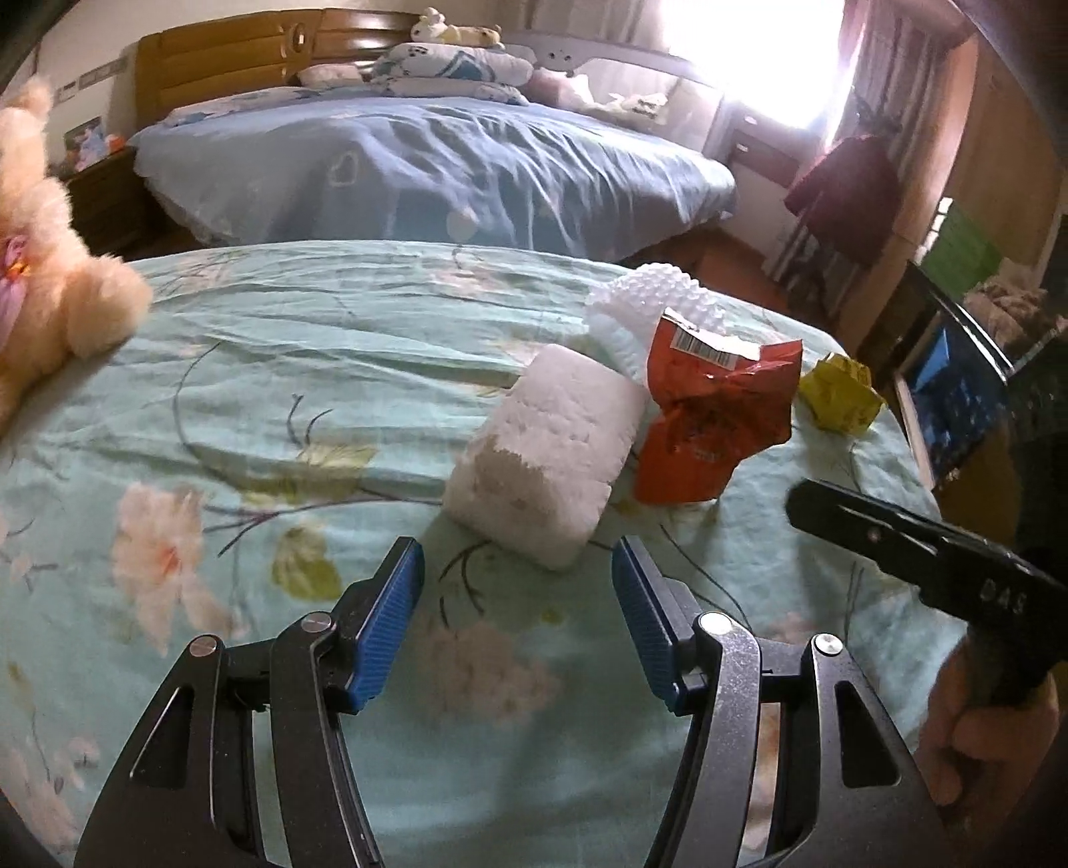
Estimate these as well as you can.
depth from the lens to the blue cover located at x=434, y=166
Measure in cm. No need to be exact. Around 32 cm.
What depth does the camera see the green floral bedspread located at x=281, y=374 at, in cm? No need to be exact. Around 16 cm.
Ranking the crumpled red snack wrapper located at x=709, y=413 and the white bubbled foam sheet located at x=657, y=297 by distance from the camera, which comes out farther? The white bubbled foam sheet.
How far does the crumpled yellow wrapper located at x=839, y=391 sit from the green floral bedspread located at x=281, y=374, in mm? Around 308 mm.
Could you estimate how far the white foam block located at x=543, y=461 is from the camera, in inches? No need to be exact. Around 5 in.
